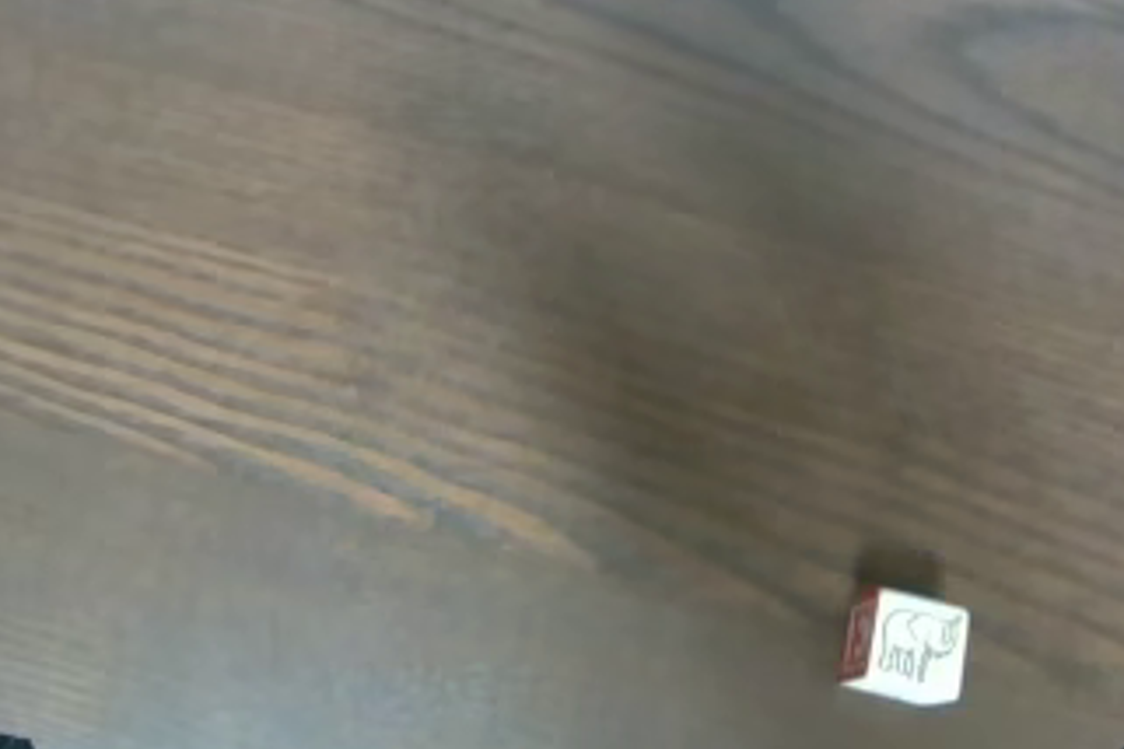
To fit around the block located at (908, 628), the fingers should spread 3.7 centimeters.
The camera sees the block located at (908, 628) at a depth of 36.4 centimeters.
